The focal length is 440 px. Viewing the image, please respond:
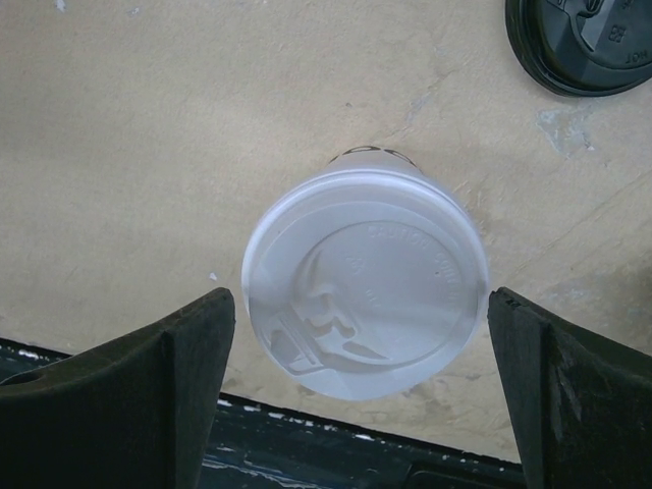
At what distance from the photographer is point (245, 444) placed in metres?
0.35

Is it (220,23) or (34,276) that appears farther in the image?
(34,276)

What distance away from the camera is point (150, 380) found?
94 mm

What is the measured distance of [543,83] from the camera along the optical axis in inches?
8.33

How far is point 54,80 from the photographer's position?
0.830 ft

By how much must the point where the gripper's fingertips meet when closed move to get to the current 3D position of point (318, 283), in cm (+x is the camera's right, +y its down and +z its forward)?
(-1.4, -0.5, 0.1)

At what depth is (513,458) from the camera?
33.5cm

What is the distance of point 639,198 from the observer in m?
0.24

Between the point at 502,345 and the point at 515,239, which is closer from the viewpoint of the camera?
the point at 502,345

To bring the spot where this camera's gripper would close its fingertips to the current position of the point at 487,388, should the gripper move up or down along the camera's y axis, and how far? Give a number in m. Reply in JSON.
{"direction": "down", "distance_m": 0.087}

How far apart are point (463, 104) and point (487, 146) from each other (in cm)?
2.7

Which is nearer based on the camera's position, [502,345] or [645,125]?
[502,345]

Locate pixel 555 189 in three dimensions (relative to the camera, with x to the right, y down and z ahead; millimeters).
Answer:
(132, -31, 243)

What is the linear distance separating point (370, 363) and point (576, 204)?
169mm

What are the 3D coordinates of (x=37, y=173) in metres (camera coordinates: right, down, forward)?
(-0.171, -0.042, 0.277)

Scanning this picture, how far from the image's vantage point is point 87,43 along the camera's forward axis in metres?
0.24

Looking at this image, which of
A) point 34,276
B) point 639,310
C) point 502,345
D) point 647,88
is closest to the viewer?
point 502,345

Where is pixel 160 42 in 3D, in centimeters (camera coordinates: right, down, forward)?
(-8.5, -10.4, 23.7)

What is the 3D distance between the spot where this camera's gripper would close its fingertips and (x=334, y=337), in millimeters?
19

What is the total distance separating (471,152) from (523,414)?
6.42 inches

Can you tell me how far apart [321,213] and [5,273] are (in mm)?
273

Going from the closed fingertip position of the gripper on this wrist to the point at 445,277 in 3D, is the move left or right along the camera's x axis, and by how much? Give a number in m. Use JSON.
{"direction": "right", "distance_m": 0.028}

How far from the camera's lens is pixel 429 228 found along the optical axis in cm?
13.9

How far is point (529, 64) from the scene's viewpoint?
0.21 m

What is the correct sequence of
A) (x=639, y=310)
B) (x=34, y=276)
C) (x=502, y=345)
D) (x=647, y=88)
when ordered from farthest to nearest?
(x=34, y=276)
(x=639, y=310)
(x=647, y=88)
(x=502, y=345)

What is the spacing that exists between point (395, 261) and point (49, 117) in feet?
0.74

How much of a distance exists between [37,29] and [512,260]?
0.29 m
